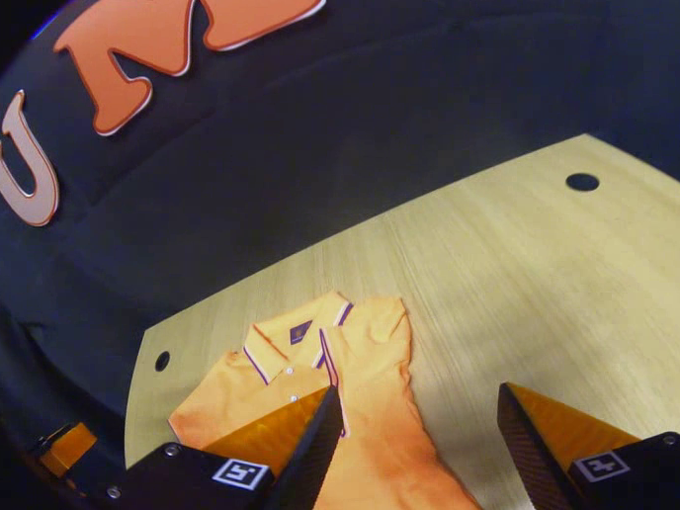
- If I'm looking through this camera, how far away is the wooden table at (614, 283)?
- about 23.3 centimeters
- I want to know how far point (380, 162) is from the camera.
- about 45.2 centimeters
- What depth would a depth sensor at the camera report for point (472, 205)?
- about 44.3 centimeters
- Need depth of point (367, 180) from the camera.
- about 47.5 centimeters
- Point (494, 341) — depth?
- about 26.7 centimeters
- For point (674, 332) and point (320, 422), whose distance to the camera is larger?
- point (674, 332)
- Measure how far the wooden table at (614, 283) and point (166, 96) are from each other.
- about 58.2 centimeters
